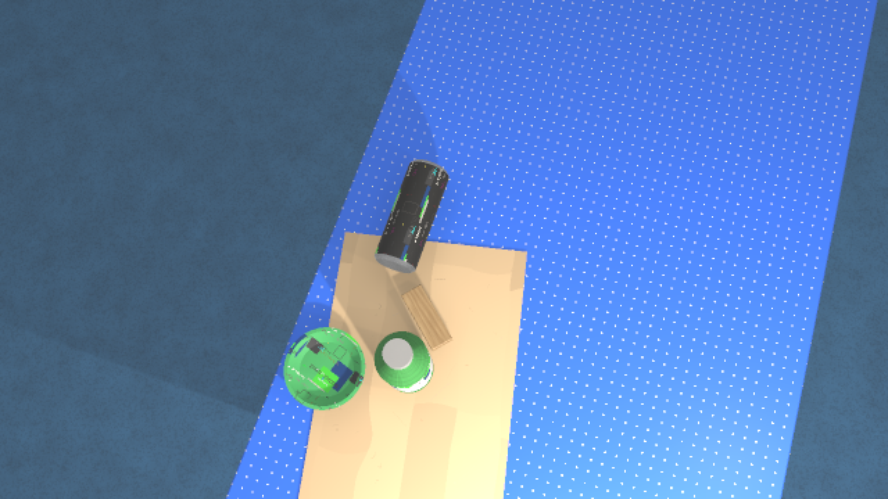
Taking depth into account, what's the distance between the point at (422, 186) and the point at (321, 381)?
~262 millimetres.

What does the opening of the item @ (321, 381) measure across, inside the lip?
~88 millimetres.

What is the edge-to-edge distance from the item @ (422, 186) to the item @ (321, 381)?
~93 millimetres.

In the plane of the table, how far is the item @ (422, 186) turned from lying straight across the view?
~71 degrees.

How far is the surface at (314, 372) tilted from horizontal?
~0 degrees.

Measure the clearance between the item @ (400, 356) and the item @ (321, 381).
~21 millimetres.

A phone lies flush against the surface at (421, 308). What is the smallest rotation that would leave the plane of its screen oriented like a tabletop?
~1 degree.

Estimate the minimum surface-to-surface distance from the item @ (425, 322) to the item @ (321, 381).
~71 millimetres.

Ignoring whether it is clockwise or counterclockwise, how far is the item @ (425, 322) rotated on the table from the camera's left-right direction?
~60 degrees.

